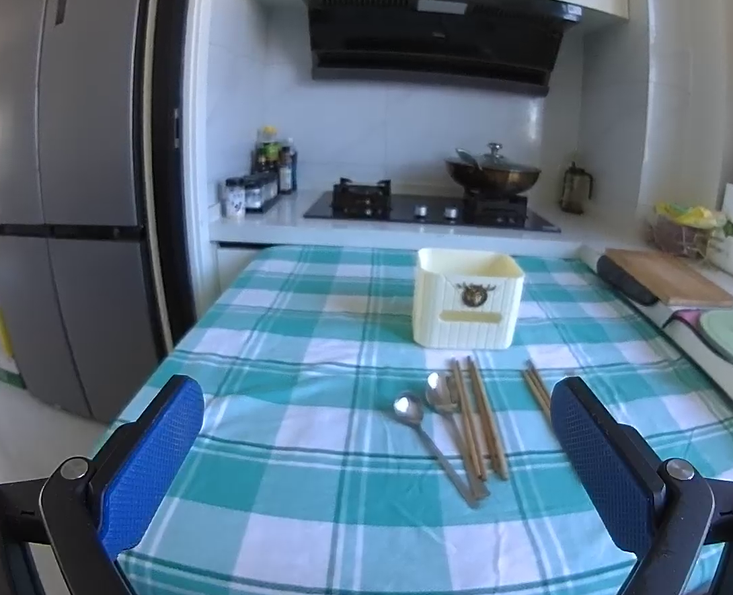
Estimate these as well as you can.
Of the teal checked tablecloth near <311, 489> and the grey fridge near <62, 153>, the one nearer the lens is the teal checked tablecloth.
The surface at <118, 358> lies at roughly 120.0 cm from the camera.
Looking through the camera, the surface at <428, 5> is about 106.1 cm away.
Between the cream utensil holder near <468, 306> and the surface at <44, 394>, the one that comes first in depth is the cream utensil holder near <468, 306>.
